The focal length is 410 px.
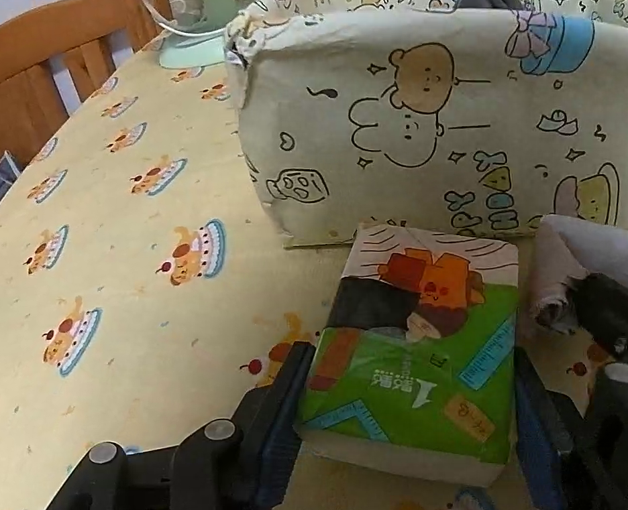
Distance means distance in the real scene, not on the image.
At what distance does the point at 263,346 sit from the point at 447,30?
124 millimetres

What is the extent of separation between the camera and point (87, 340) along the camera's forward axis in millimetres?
170

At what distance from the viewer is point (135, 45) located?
1.895 feet

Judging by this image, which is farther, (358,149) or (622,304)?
(358,149)

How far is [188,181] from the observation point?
0.775 ft

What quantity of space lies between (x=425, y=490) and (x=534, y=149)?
11.9 centimetres

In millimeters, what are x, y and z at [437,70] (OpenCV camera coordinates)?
(34, -55, 109)

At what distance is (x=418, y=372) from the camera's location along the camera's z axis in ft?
0.32

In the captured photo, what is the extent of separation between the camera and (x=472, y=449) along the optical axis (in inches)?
3.30

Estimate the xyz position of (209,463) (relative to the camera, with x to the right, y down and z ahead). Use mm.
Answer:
(-22, 40, 72)

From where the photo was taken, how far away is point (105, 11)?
52.8cm

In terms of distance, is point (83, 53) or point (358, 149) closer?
point (358, 149)

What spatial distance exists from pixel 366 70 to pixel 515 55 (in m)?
0.04

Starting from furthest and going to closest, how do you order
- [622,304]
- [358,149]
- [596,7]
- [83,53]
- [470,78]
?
[83,53] → [596,7] → [358,149] → [470,78] → [622,304]

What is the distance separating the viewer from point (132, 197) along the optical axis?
0.24 meters

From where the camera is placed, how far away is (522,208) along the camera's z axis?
0.477ft

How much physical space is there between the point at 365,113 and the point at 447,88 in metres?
0.03

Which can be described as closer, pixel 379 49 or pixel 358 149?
pixel 379 49

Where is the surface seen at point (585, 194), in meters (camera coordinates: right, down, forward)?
(0.105, -0.024, 0.135)

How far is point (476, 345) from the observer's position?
0.10 m

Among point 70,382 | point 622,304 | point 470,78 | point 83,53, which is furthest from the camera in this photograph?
point 83,53

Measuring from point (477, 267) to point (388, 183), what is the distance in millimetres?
45

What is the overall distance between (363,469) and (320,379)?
0.04 m
